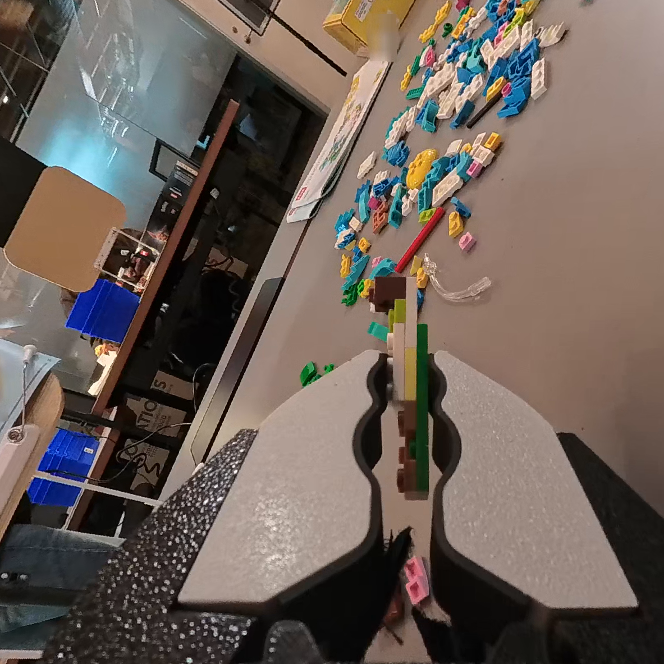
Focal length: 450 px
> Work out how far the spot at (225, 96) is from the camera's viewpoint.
4.02 m
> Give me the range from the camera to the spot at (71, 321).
1.78 m
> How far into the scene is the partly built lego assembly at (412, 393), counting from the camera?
0.12 m
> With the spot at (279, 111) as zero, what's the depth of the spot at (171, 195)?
-2.42 m
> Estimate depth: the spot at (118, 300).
1.81 m
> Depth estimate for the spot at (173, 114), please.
3.90 m
